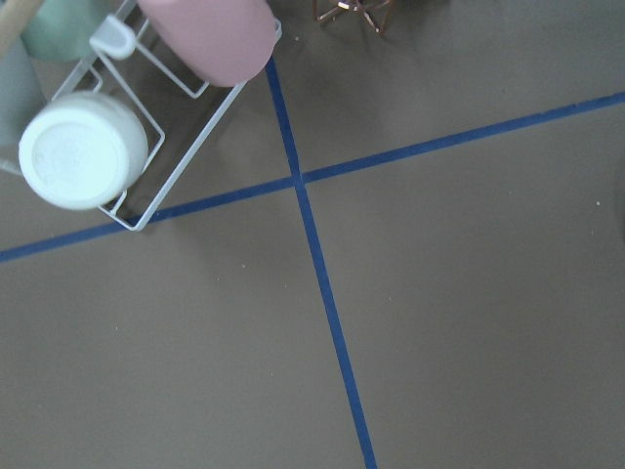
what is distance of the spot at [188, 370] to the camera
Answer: 0.409 m
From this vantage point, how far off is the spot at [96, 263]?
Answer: 0.413 m
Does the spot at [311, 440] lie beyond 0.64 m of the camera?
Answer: no
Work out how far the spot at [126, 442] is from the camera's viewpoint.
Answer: 0.406 m
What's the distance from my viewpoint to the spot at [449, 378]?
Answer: 0.409 m
